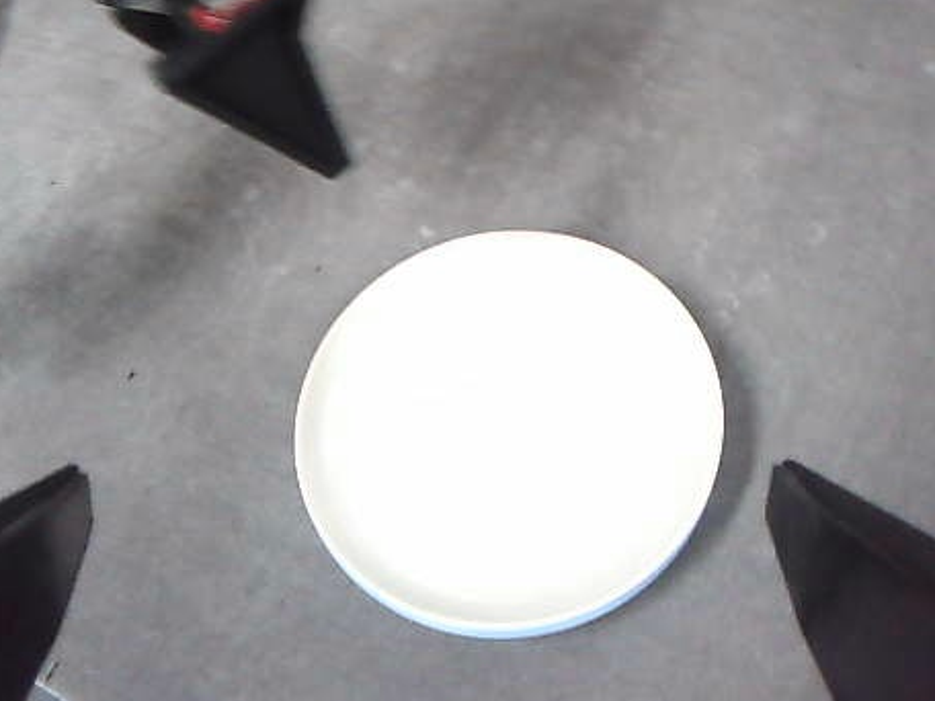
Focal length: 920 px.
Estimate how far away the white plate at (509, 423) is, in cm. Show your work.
Real span ≈ 20.2 cm
Edge pixels: (296, 434), (720, 434)
Span in pixels = 720 - 296 = 424 px
Depth = focal length × real span / span in pixels = 920 × 20.2 / 424 = 43.8 cm
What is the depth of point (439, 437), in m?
0.463
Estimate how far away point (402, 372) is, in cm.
48.2
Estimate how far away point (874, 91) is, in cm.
53.0
